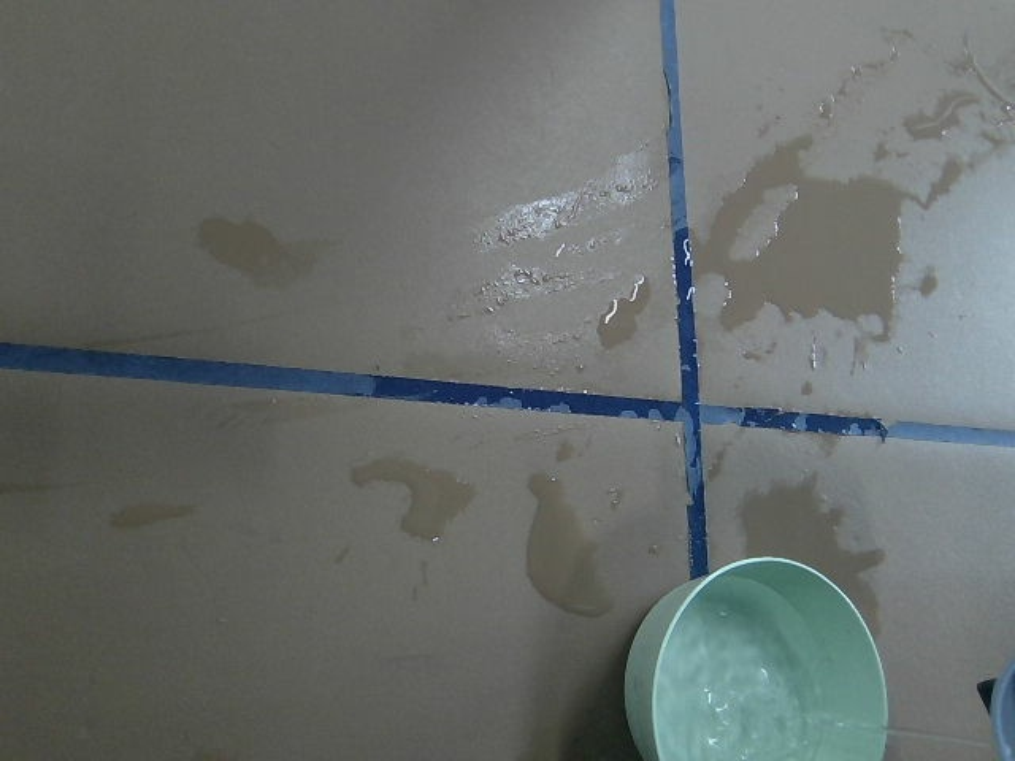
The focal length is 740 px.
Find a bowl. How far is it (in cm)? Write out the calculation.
Pixel: (755, 665)
Endpoints: (628, 659), (879, 659)
Apparent size = 879 − 628 = 251 px
Actual size ≈ 11.5 cm
Distance = focal length × actual size ÷ apparent size = 740 × 11.5 ÷ 251 = 33.9 cm
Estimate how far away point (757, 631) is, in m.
0.353
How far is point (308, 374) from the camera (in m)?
0.313
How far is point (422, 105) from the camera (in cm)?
35.7
